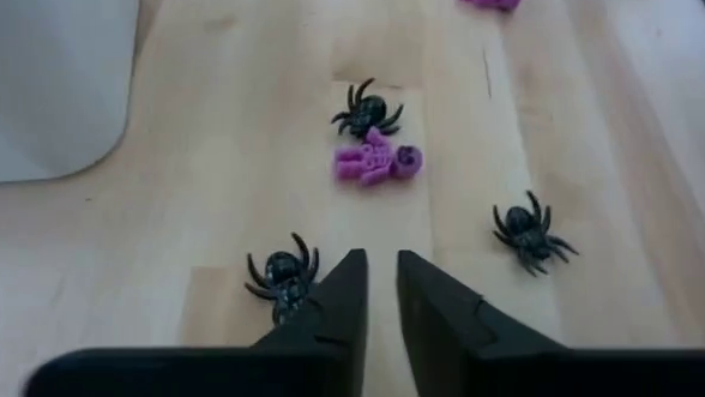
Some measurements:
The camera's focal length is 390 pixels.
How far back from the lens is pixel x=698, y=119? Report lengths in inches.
About 7.7 in from the camera.
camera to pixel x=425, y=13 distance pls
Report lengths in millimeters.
209 mm, roughly.
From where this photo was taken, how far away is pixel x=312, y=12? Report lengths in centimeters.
About 20.0 cm from the camera.
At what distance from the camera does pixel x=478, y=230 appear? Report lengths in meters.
The depth is 0.154 m.
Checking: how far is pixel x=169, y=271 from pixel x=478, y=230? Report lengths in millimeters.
Roughly 115 mm.
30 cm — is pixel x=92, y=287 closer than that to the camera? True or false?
true
